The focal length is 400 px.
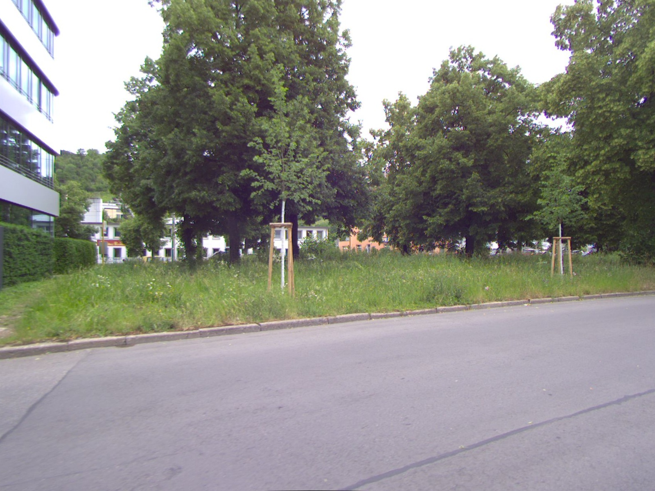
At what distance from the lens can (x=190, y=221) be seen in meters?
27.3

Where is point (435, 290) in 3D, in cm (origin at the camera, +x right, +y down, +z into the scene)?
(274, 110, 1025)

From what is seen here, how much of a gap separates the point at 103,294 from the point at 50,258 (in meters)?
7.56

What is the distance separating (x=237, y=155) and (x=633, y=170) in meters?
17.9

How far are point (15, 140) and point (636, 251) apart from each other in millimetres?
35616

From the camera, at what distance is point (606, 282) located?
556 inches

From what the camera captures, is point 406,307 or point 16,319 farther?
point 406,307

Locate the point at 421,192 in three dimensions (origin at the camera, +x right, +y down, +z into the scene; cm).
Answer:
(653, -359, 2833)

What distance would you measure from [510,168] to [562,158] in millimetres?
9151

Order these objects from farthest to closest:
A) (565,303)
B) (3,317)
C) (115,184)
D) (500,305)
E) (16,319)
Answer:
(115,184)
(565,303)
(500,305)
(3,317)
(16,319)

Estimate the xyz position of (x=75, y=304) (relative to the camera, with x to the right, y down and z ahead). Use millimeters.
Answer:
(-4811, 1086, 7582)

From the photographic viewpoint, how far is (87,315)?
6.50m

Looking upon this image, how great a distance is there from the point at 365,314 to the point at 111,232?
225 feet

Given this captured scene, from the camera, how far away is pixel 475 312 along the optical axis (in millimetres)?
9146

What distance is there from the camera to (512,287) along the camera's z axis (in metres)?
11.8

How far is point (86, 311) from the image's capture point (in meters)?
6.98

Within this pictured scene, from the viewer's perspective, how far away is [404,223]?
87.7 feet

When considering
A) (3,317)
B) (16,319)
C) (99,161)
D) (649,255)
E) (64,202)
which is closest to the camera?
(16,319)

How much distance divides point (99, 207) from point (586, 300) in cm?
7778

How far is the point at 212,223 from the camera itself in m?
28.1

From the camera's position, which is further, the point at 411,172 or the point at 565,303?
the point at 411,172

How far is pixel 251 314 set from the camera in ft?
24.5

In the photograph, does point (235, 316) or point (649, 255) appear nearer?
point (235, 316)
